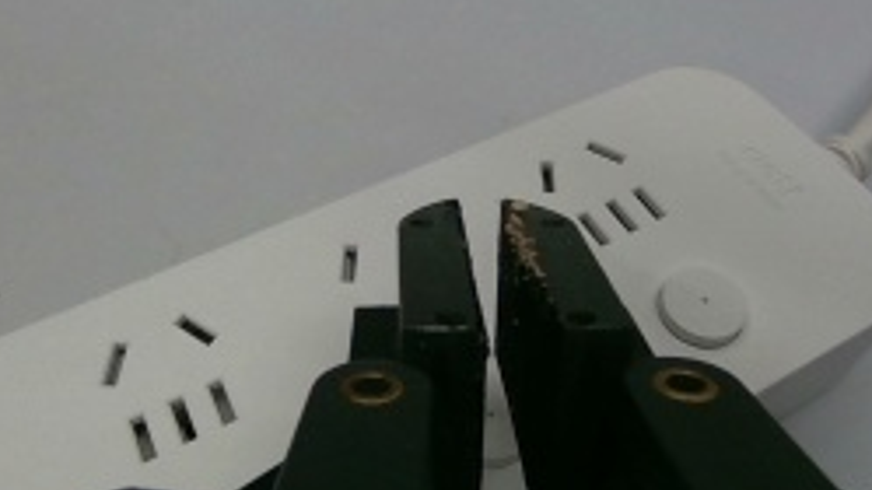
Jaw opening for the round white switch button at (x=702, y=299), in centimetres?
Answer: roughly 1.4 cm
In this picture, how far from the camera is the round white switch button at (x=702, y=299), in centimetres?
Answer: The depth is 12.6 cm.
